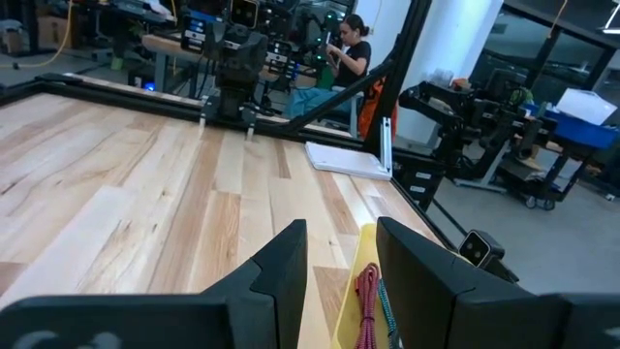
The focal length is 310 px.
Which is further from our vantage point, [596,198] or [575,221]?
[596,198]

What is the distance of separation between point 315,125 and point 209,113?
0.306 meters

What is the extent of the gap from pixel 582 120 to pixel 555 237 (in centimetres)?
117.0

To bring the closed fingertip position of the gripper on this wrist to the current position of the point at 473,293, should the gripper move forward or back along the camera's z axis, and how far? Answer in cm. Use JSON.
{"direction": "back", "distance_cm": 5.2}

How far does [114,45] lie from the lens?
3.847 metres

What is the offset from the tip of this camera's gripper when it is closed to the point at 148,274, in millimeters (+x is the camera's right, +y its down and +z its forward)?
(-166, 73, 185)

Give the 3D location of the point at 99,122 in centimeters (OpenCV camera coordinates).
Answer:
(-39.4, -10.1, 57.2)

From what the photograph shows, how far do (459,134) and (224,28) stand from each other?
24.80 inches

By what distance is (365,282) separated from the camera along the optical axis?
1.011 ft

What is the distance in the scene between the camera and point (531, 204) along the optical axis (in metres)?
3.575

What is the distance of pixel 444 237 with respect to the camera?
1.714 ft

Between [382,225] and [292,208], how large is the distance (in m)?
0.387

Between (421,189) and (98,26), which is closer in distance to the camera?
(421,189)

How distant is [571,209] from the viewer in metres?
3.922

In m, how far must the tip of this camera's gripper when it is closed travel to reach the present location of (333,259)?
0.297

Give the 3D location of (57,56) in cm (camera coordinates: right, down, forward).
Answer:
(-304.8, -143.8, 370.0)

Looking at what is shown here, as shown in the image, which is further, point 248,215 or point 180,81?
point 180,81

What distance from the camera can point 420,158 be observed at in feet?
2.818

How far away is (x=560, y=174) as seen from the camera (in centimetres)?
352.7

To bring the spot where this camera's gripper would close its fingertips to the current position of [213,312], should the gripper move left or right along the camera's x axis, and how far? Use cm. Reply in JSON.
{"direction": "left", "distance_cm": 2.1}

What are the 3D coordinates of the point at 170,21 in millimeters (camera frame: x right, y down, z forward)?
(-1636, -1776, 3553)

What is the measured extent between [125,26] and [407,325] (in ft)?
15.471

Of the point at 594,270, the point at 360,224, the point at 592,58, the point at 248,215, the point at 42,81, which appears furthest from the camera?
the point at 592,58

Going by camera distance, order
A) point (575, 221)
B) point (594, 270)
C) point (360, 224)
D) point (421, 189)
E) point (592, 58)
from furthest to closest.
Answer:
point (592, 58) > point (575, 221) > point (594, 270) > point (421, 189) > point (360, 224)

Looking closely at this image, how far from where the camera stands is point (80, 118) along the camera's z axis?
1.847 ft

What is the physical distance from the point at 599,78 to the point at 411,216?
5.835m

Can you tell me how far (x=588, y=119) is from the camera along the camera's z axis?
300.9cm
